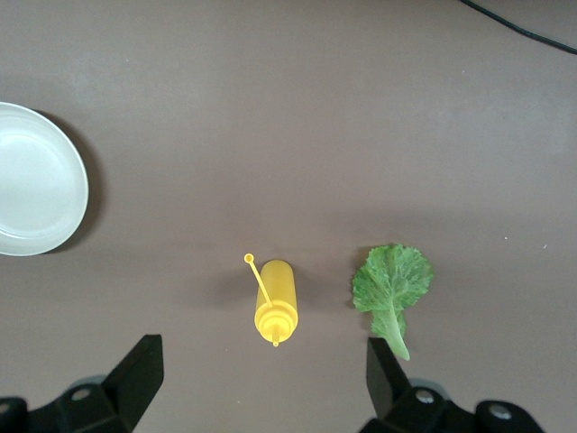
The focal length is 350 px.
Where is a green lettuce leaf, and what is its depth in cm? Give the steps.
Pixel: (395, 275)
Edge pixels: (352, 286), (413, 304)
Size in the image = sqrt((413 - 352)^2 + (304 - 286)^2) = 64 px
True size: about 9.5 cm
Distance from the camera = focal length * true size / size in the image = 350 * 9.5 / 64 = 52.0 cm
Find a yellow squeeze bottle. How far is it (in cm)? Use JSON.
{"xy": [275, 315], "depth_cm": 36.6}
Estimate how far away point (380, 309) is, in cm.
50.6
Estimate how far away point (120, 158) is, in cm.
46.8
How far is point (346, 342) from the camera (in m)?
0.55
